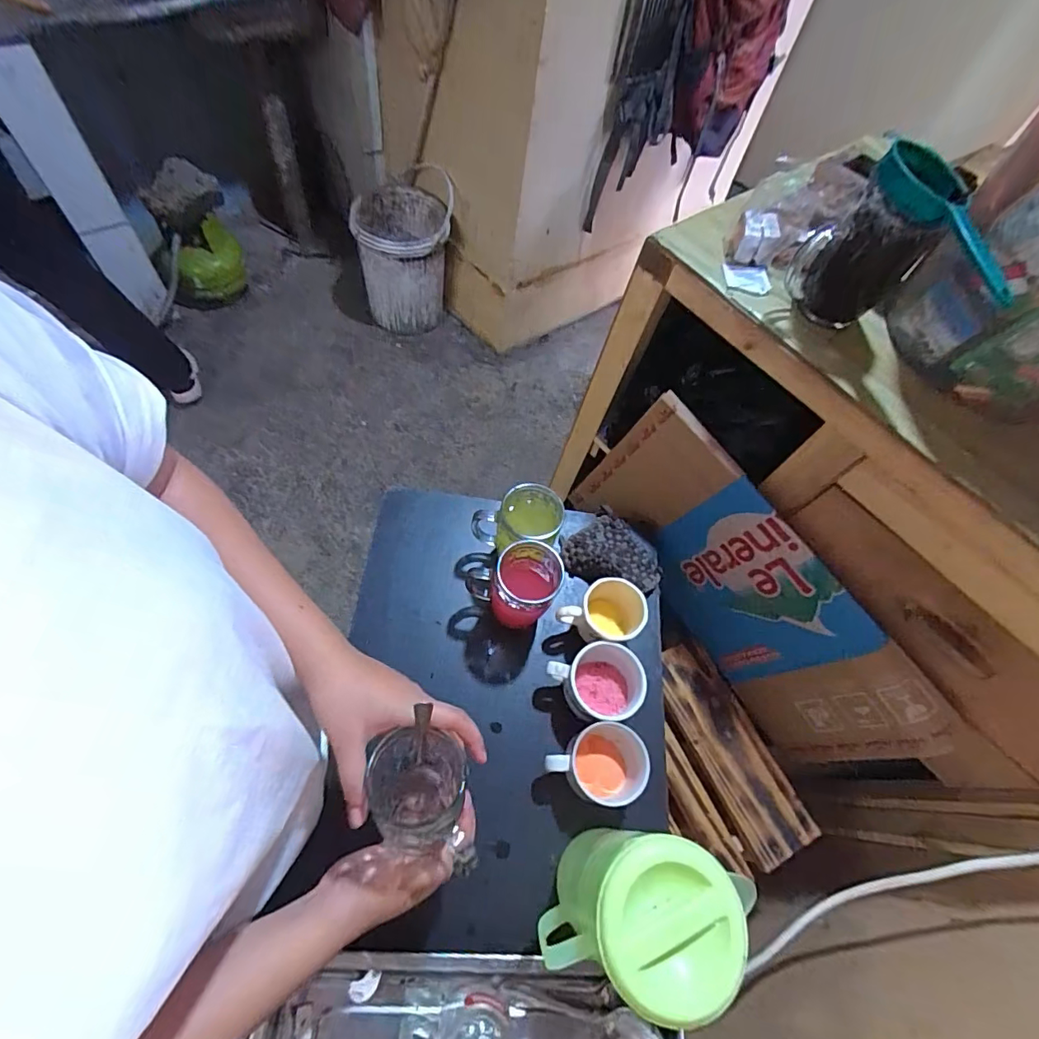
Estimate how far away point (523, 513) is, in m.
0.613
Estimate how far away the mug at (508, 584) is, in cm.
62.5
